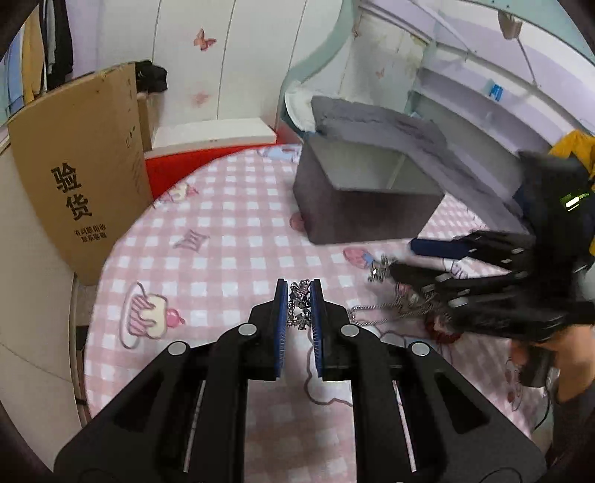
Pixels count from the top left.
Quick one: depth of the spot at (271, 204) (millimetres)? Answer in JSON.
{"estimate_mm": 243}
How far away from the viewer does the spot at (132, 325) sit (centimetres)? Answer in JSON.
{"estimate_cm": 12.2}
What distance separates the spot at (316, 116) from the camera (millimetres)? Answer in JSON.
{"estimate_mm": 1133}
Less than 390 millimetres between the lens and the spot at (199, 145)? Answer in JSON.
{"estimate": false}
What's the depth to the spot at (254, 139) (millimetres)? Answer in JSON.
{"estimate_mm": 1079}
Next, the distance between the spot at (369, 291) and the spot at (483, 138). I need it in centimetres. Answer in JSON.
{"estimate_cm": 170.0}
